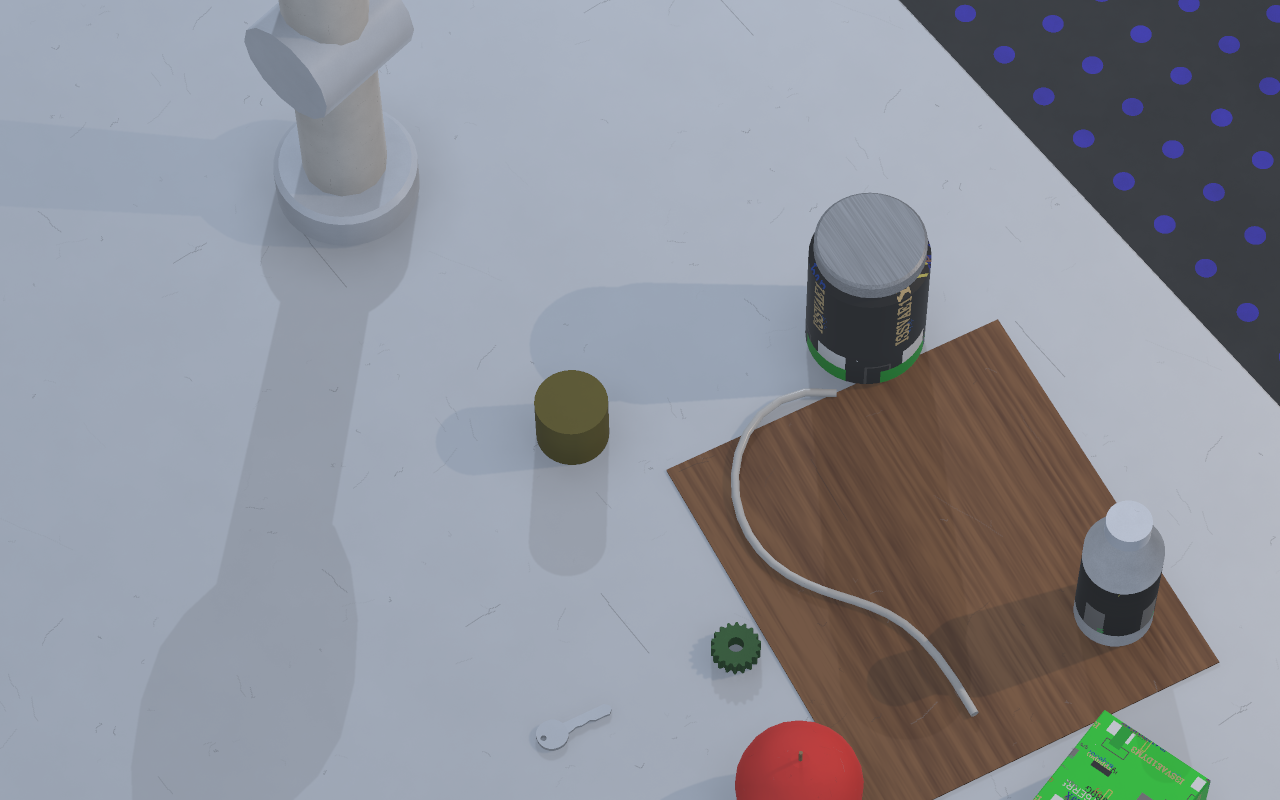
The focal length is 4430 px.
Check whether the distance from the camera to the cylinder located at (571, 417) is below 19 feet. Yes.
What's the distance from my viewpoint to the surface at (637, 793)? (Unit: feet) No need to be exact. 9 feet.
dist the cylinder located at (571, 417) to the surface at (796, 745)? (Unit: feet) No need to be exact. 1 foot.
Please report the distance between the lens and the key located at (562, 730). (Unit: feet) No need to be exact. 9 feet.
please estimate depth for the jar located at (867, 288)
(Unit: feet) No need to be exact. 10 feet.
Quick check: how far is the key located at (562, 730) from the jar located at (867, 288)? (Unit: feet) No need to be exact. 1 foot.
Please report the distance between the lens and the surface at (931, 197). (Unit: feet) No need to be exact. 10 feet.
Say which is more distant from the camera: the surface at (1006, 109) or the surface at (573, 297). The surface at (1006, 109).
